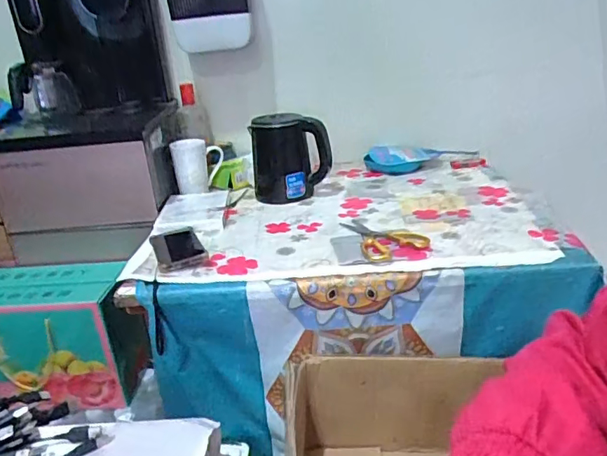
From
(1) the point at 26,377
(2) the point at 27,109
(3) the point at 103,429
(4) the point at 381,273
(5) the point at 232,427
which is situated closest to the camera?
(3) the point at 103,429

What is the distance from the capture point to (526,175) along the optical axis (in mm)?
1336

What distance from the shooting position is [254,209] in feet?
3.487

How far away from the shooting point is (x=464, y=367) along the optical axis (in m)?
0.797

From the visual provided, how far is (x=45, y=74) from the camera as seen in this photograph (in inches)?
41.82

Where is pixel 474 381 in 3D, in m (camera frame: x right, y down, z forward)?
(0.264, 0.237, 0.801)

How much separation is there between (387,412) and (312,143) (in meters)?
0.535

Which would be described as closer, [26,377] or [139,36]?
[26,377]

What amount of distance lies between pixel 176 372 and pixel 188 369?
20 mm

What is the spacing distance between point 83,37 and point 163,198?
1.353 ft

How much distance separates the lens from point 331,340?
799 mm

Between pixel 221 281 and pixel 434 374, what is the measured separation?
358 mm

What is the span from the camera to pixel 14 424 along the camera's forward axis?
51.5cm

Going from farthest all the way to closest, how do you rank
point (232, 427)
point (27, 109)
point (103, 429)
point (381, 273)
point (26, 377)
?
point (27, 109) > point (26, 377) > point (232, 427) > point (381, 273) > point (103, 429)

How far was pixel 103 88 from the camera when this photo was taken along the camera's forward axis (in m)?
1.228

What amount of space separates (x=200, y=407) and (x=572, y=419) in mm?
663

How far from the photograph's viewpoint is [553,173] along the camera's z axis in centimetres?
136.8

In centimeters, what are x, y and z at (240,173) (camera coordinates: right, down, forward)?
(-14.1, -12.2, 116.1)

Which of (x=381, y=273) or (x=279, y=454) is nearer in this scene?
(x=381, y=273)

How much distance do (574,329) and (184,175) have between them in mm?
902

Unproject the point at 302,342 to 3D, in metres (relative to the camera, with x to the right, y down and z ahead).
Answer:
(-0.002, 0.177, 0.801)

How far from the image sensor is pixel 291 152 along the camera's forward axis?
108.2cm

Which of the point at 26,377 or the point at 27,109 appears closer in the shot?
the point at 26,377
